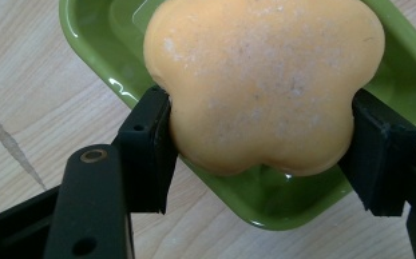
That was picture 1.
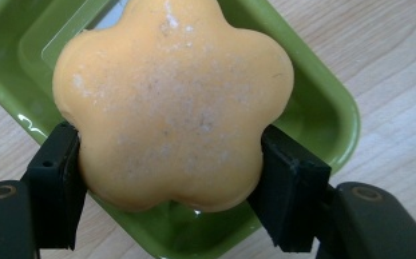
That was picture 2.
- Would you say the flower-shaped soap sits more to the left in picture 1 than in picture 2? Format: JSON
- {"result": "no"}
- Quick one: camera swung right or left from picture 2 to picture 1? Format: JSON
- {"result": "left"}
